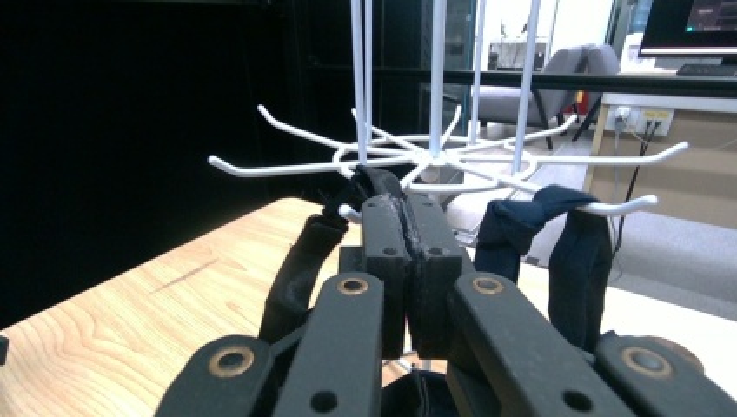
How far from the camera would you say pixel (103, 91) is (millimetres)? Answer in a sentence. Pixel (103, 91) has a depth from the camera of 913 mm.
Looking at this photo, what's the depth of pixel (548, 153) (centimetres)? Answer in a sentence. From the lens, pixel (548, 153) is about 293.0 cm away.
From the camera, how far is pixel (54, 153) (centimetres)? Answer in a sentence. Measured from the camera, pixel (54, 153) is 86.2 cm away.
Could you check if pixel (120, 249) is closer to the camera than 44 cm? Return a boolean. false
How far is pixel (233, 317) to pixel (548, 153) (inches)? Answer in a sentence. The distance of pixel (233, 317) from pixel (548, 153) is about 119.0 in.
